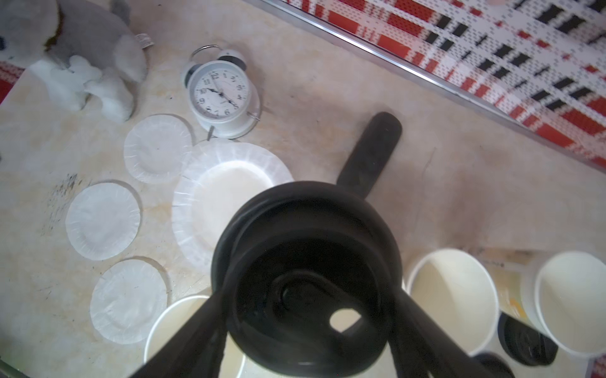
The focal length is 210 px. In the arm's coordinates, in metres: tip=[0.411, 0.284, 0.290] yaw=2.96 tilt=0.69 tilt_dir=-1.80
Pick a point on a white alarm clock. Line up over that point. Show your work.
White alarm clock: at (222, 92)
Spot straight below the gripper: (306, 306)
Error right in the picture ~ -0.134 m
Error up in the picture ~ 0.248 m
Picture right, in the arm's axes = (cos(yaw), sin(yaw)) = (cos(2.96), sin(2.96)) = (-0.984, 0.181)
Picture up, in the arm's axes = (-sin(yaw), cos(yaw)) = (-0.181, -0.984)
Move = error right * picture right + error up * picture up = -0.134 * (-0.984, 0.181) + 0.248 * (-0.181, -0.984) = (0.087, -0.268) m
Goal = tip + move = (0.411, 0.284) + (0.087, -0.268) = (0.498, 0.016) m
Length of the move = sqrt(0.087**2 + (-0.268)**2) = 0.282 m
Lined up before the move (within 0.02 m)? 0.282 >= 0.02, so no
